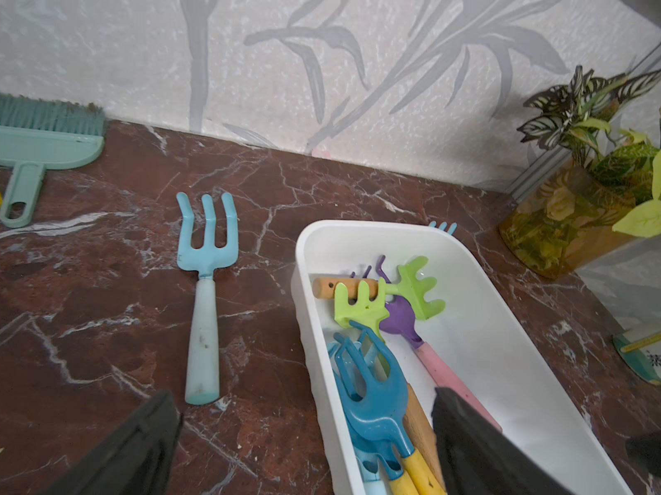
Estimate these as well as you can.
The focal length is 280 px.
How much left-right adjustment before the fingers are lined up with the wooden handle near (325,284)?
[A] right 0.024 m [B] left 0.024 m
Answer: A
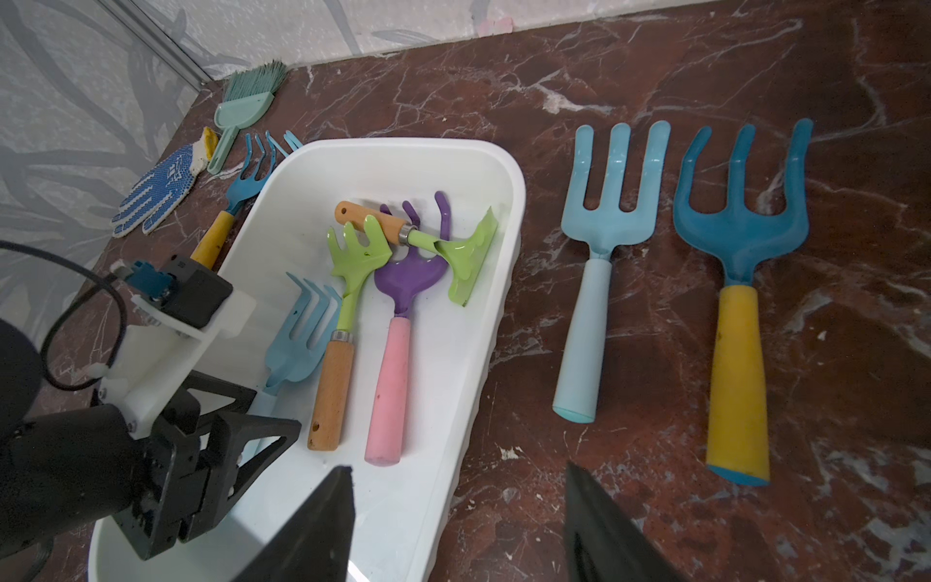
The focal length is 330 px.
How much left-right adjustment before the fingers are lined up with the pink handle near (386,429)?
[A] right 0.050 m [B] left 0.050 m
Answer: B
